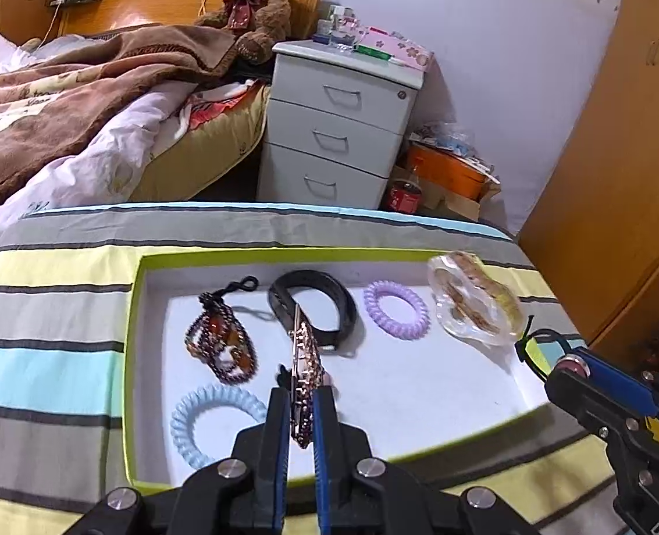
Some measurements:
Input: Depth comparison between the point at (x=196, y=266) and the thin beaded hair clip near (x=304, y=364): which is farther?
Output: the point at (x=196, y=266)
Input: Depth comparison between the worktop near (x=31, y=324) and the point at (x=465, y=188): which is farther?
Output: the point at (x=465, y=188)
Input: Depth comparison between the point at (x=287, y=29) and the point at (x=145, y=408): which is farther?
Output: the point at (x=287, y=29)
